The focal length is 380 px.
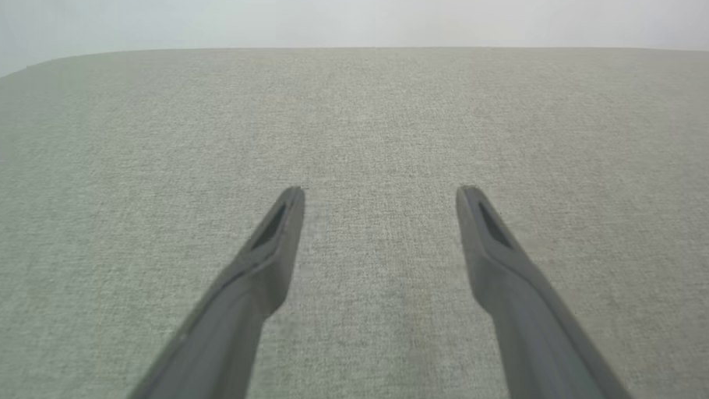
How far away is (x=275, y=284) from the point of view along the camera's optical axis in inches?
3.44

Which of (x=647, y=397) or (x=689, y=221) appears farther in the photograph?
(x=689, y=221)

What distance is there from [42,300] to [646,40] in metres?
0.81

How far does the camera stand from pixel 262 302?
3.34 inches

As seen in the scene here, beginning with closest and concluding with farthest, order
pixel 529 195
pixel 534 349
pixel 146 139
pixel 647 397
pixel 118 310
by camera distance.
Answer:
1. pixel 534 349
2. pixel 647 397
3. pixel 118 310
4. pixel 529 195
5. pixel 146 139

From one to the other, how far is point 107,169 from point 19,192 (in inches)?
1.98

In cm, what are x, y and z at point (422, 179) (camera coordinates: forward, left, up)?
(22.6, -4.2, 1.2)

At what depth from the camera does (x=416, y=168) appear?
0.23 metres

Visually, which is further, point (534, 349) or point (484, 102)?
point (484, 102)

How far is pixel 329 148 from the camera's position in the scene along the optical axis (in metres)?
0.25

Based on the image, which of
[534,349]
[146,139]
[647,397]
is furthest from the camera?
[146,139]

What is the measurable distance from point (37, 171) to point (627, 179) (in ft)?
1.23

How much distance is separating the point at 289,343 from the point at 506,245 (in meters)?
0.11

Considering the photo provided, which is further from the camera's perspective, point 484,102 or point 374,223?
point 484,102

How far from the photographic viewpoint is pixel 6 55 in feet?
1.81

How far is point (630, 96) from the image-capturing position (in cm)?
30.2

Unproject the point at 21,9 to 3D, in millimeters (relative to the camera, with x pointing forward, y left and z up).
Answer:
(516, 462, 263)

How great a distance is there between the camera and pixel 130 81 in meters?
0.34

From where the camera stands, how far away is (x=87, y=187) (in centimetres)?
23.1

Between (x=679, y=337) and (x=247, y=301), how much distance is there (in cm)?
19.0

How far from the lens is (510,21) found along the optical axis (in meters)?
0.56

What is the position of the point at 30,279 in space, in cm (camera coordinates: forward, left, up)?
(18.7, 15.7, -3.9)

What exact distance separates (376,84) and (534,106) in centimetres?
12.9
